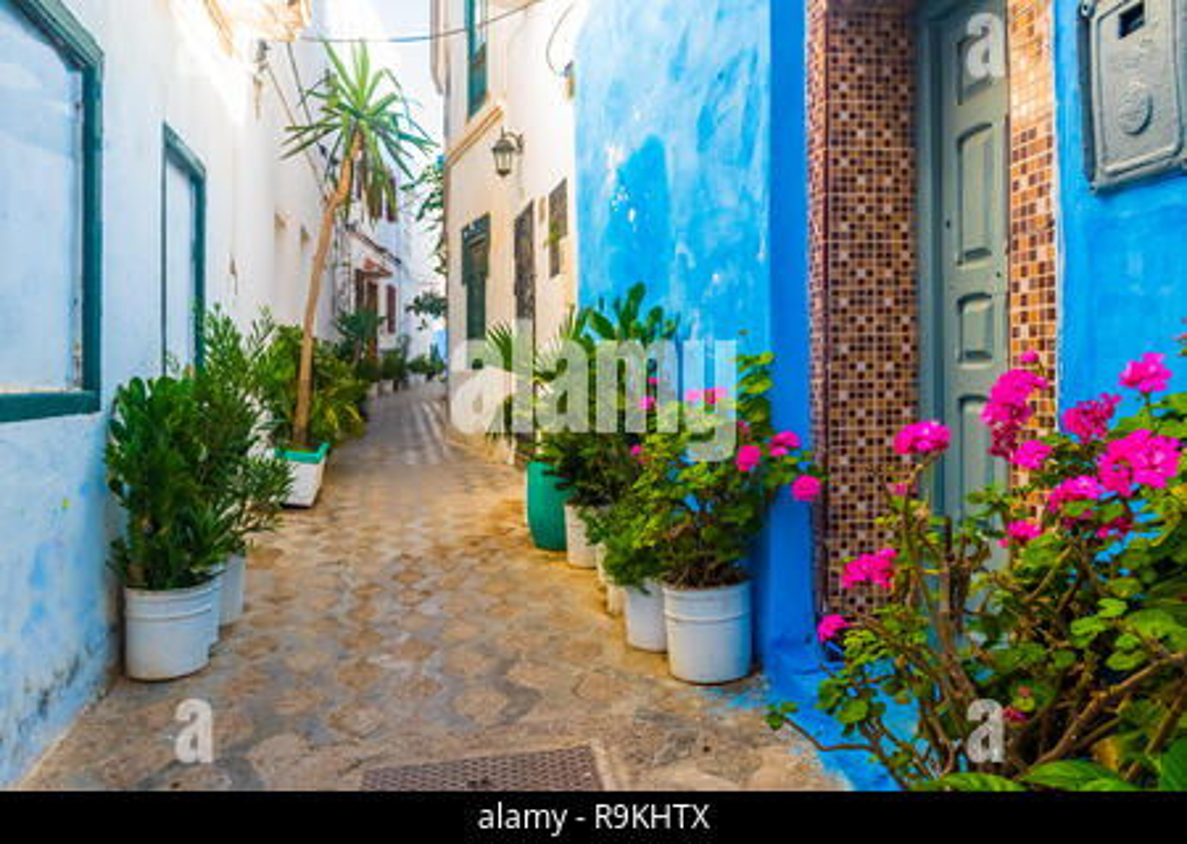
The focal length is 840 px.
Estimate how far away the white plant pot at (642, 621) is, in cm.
368.0
